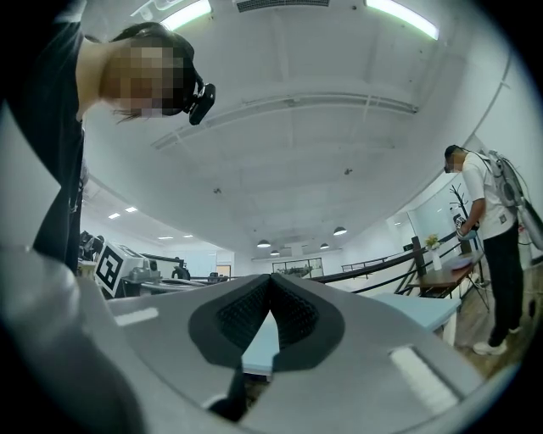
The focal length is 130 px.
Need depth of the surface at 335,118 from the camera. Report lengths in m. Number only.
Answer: 2.15
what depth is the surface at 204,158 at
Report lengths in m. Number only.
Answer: 2.78
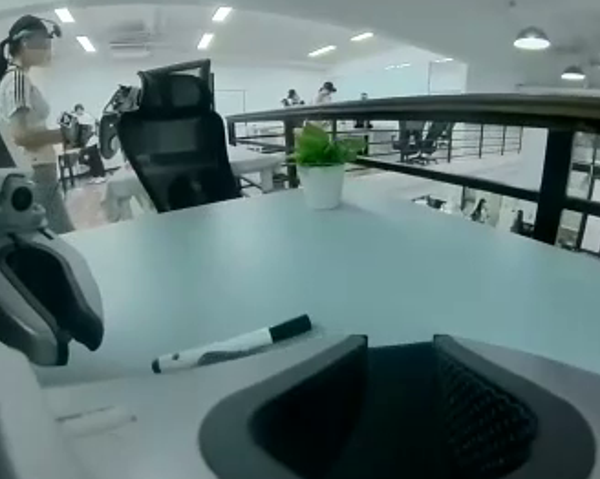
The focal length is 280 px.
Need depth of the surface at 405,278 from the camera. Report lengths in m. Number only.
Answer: 0.34
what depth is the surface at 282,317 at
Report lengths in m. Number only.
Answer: 0.31
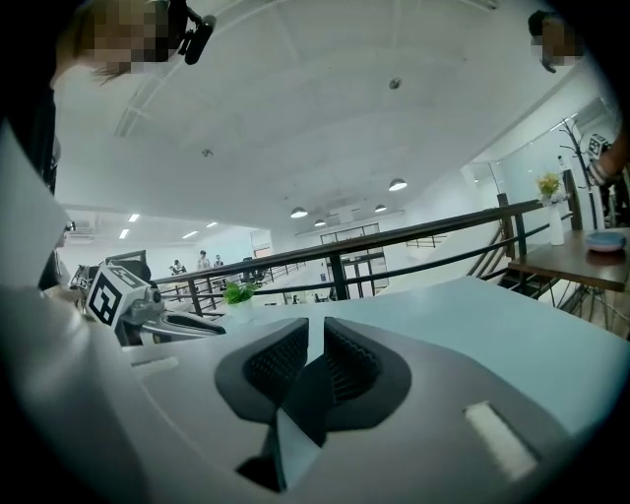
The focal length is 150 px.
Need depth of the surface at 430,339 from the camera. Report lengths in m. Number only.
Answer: 0.26
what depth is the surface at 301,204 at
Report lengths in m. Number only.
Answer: 5.72
